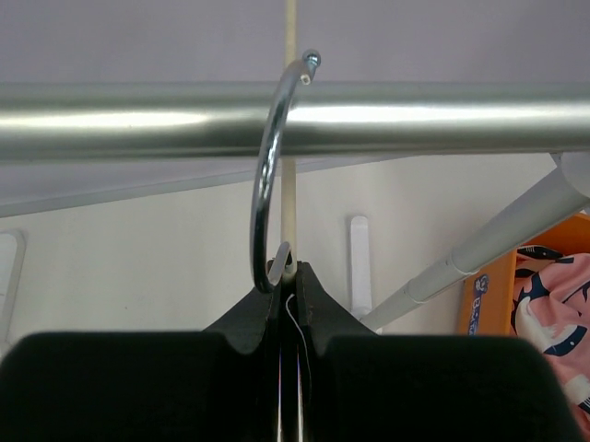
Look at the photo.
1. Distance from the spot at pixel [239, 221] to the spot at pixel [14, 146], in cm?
Close to 52.2 cm.
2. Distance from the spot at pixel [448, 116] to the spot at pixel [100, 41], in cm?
Close to 40.9 cm.
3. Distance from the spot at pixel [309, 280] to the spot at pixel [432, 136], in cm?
Close to 5.7 cm.
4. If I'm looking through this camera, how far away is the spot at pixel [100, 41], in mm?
Its depth is about 374 mm.
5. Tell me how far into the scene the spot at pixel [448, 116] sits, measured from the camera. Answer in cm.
Close to 9.2 cm.
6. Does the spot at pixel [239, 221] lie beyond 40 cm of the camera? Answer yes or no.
Yes.
